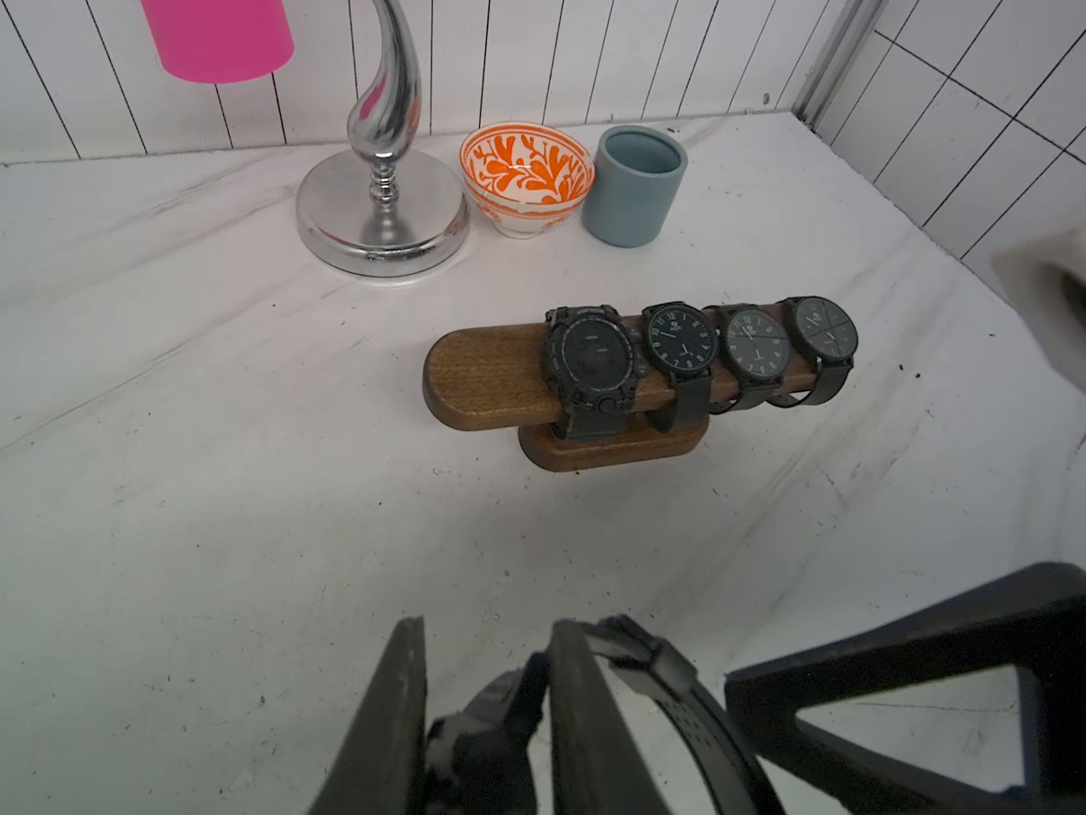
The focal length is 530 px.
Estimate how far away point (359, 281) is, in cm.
40.8
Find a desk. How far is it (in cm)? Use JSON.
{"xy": [27, 443], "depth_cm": 30.4}
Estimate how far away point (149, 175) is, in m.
0.456
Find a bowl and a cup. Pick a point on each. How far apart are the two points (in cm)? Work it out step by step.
Bowl: pixel (522, 179), depth ≈ 48.2 cm
Cup: pixel (636, 187), depth ≈ 42.3 cm
Difference across the image ≈ 8.9 cm
Depth difference = 48.2 − 42.3 = 5.9 cm
Distance = √(difference across the image² + depth difference²) = √(8.9² + 5.9²) = 10.7 cm
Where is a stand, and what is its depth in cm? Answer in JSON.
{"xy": [483, 376], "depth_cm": 26.6}
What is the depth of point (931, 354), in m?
0.431
